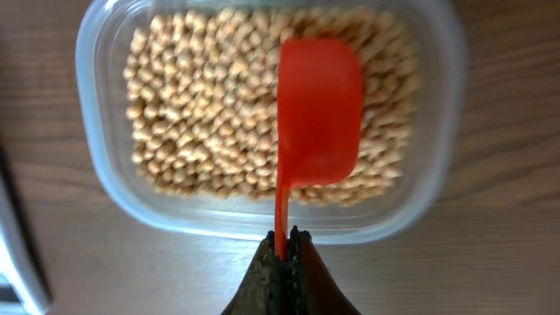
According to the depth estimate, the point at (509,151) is 18.8 centimetres from the camera.
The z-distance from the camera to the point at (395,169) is 14.6 centimetres.
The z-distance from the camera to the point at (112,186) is 13.7 centimetres.
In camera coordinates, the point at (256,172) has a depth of 15.1 centimetres.
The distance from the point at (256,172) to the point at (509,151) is 17.1 centimetres.
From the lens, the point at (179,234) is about 23.0 centimetres away.
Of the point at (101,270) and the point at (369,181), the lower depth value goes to the point at (369,181).
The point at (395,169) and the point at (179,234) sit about 17.3 centimetres from each other.
